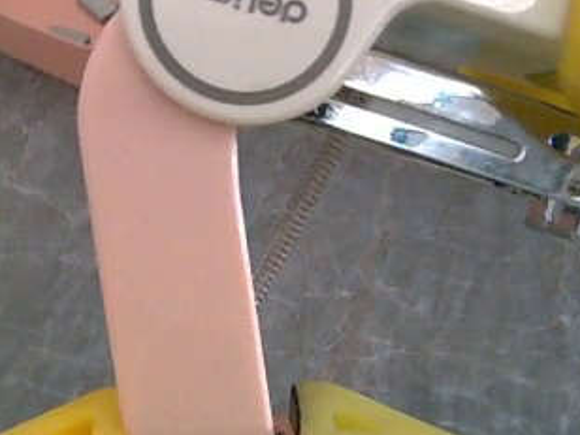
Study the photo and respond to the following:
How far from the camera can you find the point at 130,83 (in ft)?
0.24

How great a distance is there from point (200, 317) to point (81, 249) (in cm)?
26.3

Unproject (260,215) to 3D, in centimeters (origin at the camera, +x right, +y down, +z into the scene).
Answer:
(-1.4, -0.1, 34.2)

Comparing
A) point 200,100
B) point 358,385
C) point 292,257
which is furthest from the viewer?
point 292,257

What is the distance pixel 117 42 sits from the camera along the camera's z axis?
74mm

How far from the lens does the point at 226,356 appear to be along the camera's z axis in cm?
7.9

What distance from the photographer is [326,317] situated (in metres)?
0.32

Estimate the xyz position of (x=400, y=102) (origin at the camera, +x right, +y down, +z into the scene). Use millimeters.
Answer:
(13, -14, 88)

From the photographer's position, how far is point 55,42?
0.34m

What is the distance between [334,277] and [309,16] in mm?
260

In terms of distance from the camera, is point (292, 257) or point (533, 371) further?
point (292, 257)

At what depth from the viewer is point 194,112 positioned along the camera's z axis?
0.07 meters

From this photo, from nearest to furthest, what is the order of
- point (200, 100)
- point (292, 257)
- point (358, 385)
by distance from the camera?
point (200, 100) → point (358, 385) → point (292, 257)

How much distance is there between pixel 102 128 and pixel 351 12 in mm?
28

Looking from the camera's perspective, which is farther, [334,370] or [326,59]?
[334,370]

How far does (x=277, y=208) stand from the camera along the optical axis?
34.5 centimetres

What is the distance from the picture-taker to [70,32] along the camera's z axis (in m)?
0.39

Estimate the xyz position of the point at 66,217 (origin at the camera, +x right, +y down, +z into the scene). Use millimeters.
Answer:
(-103, 0, 335)

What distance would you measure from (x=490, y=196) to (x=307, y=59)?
29.6cm

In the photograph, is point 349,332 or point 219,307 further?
point 349,332

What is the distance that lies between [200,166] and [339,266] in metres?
0.26

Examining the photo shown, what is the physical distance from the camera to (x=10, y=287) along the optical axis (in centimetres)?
31.4

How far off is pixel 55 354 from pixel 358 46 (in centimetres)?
26.0
